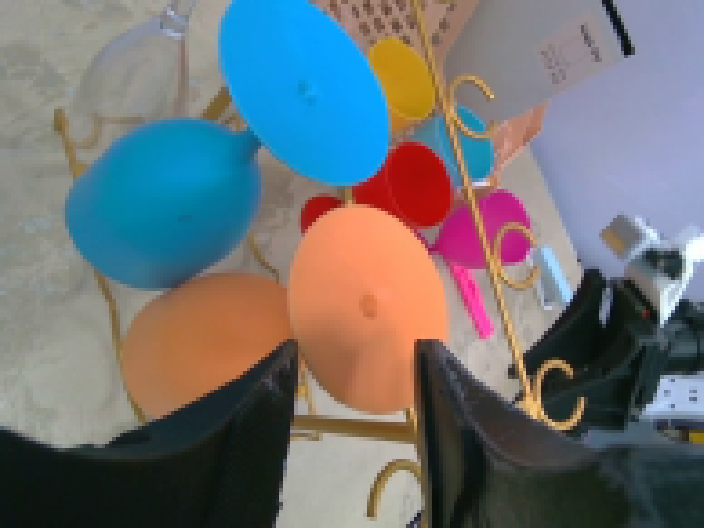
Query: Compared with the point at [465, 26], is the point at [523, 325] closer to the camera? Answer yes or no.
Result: No
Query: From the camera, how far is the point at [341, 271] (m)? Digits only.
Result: 0.164
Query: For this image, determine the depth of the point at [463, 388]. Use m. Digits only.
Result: 0.100
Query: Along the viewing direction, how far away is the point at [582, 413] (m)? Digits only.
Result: 0.360
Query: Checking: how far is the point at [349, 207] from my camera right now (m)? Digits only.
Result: 0.170
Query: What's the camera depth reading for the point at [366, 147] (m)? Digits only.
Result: 0.181
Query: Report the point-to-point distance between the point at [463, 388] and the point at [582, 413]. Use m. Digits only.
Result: 0.319
